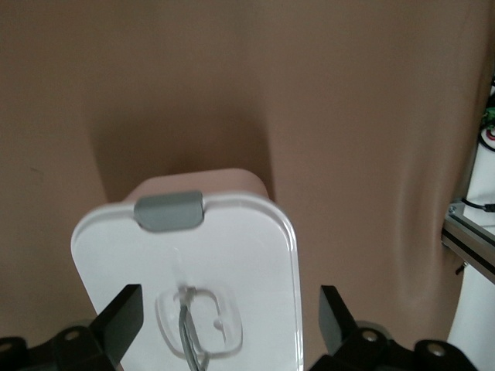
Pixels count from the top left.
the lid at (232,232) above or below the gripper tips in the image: Above.
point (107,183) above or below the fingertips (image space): Above.
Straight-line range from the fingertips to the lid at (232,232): 15.7 cm.
